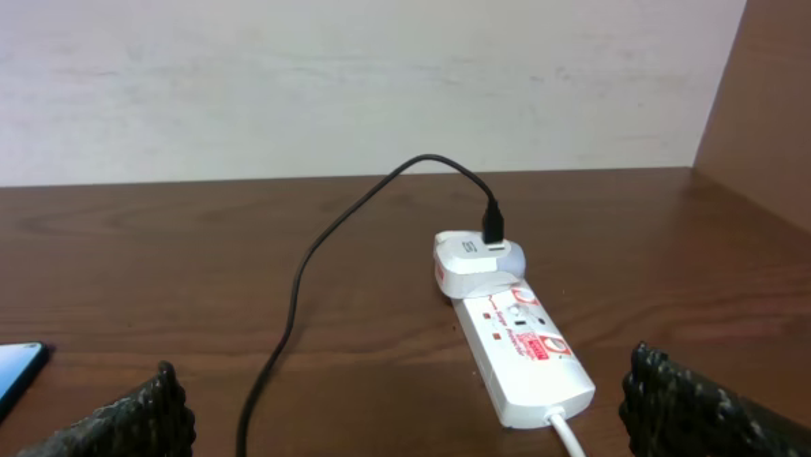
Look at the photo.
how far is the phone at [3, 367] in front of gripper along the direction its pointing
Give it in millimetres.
166 mm
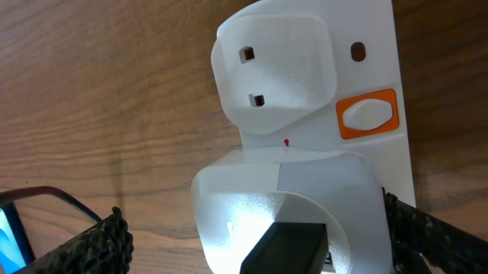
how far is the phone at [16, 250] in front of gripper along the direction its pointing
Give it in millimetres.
132 mm
